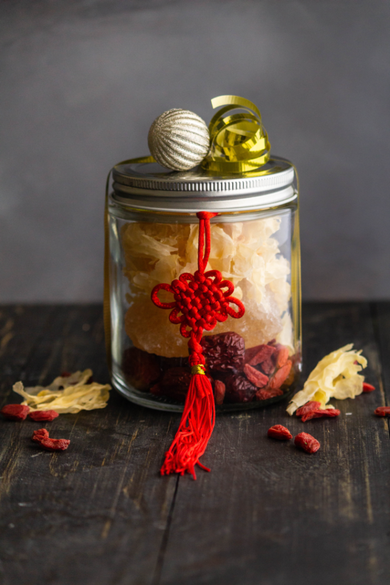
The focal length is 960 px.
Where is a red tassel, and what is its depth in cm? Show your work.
Location: (198, 319)
Endpoints: (193, 478), (205, 211)
Size in pixels = sqrt((205 - 193)^2 + (478 - 211)^2) = 267 px
True size ≈ 12.4 cm
Distance from the camera = focal length * true size / size in pixels = 960 * 12.4 / 267 = 44.6 cm
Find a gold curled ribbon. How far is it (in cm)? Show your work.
Location: (236, 137)
Endpoints: (236, 95), (236, 172)
Size in pixels = 172 - 95 = 77 px
True size ≈ 3.8 cm
Distance from the camera = focal length * true size / size in pixels = 960 * 3.8 / 77 = 47.4 cm
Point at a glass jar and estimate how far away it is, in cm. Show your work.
Location: (240, 260)
Endpoints: (197, 167), (217, 409)
Size in pixels = sqrt((217 - 197)^2 + (409 - 167)^2) = 243 px
True size ≈ 11.6 cm
Distance from the camera = focal length * true size / size in pixels = 960 * 11.6 / 243 = 45.8 cm
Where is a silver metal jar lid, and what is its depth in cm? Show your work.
Location: (201, 188)
Endpoints: (114, 188), (293, 188)
Size in pixels = 293 - 114 = 179 px
True size ≈ 8.4 cm
Distance from the camera = focal length * true size / size in pixels = 960 * 8.4 / 179 = 45.1 cm
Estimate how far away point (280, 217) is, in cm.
47.1
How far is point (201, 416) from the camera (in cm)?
45.2
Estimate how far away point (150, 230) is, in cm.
45.4
